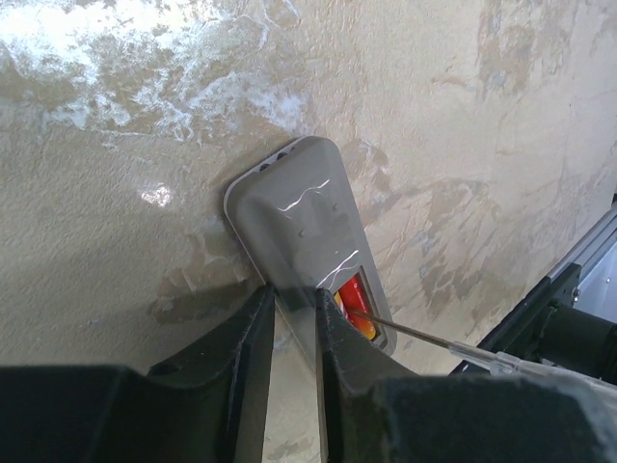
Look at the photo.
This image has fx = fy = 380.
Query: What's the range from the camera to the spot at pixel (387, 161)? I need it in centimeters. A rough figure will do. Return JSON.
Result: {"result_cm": 19}
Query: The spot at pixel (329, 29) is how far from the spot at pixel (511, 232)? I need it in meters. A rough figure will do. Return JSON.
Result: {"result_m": 0.25}
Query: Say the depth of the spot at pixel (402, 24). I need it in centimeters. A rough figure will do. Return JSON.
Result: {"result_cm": 17}
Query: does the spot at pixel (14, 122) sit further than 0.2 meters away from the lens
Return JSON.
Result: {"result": false}
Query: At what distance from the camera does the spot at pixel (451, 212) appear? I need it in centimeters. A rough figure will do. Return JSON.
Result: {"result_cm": 24}
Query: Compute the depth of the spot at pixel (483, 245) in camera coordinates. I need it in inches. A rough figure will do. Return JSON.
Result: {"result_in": 11}
